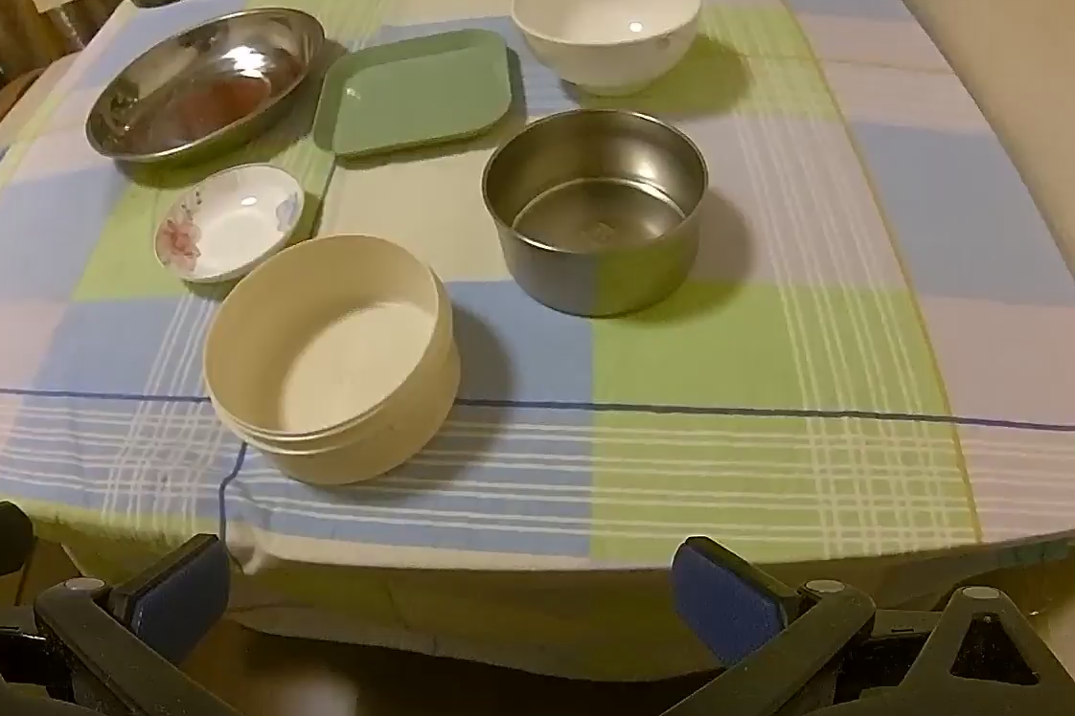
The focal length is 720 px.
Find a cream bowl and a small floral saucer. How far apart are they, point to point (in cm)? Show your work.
Cream bowl: pixel (333, 357), depth ≈ 37.1 cm
Small floral saucer: pixel (228, 223), depth ≈ 46.3 cm
Difference in the image plane ≈ 12.8 cm
Depth difference = 46.3 - 37.1 = 9.2 cm
Straight-line distance = √(difference in the image plane² + depth difference²) = √(12.8² + 9.2²) = 15.8 cm
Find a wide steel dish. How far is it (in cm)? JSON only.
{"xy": [206, 81], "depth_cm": 58.3}
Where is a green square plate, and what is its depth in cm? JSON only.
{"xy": [417, 94], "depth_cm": 49.7}
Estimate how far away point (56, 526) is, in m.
0.362
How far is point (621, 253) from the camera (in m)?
0.317
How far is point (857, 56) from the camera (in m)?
0.440
